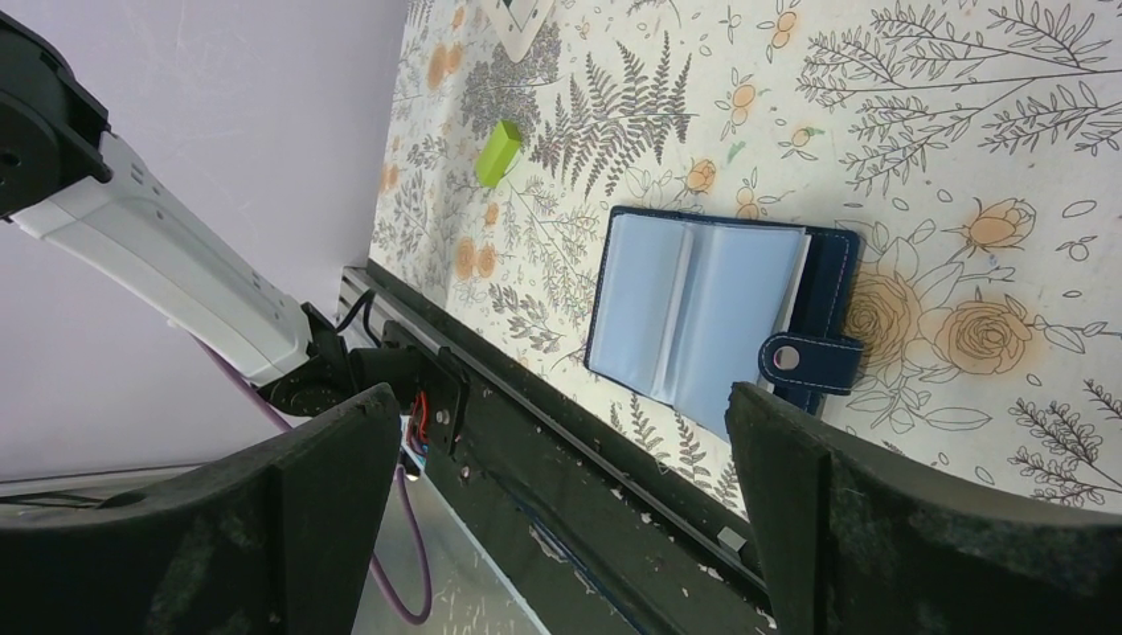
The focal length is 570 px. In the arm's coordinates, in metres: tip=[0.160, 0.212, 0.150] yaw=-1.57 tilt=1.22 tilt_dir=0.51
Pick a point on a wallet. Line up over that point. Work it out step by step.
Wallet: pixel (723, 290)
Going straight down, the gripper lands at: (821, 386)
Gap right in the image ≈ -0.050 m
Gap up in the image ≈ 0.044 m
Image right, in the arm's axes = (cos(yaw), sin(yaw)) = (cos(-1.57), sin(-1.57)) = (0.001, -1.000)
Image up, in the arm's axes = (-sin(yaw), cos(yaw)) = (1.000, 0.001)
Move = gap right × image right + gap up × image up = -0.050 × (0.001, -1.000) + 0.044 × (1.000, 0.001) = (0.044, 0.050) m
New position = tip + move = (0.160, 0.212) + (0.044, 0.050) = (0.204, 0.262) m
Length of the move = √(0.044² + 0.050²) = 0.067 m
Already lined up (within 0.02 m)? 0.067 ≥ 0.02, so no
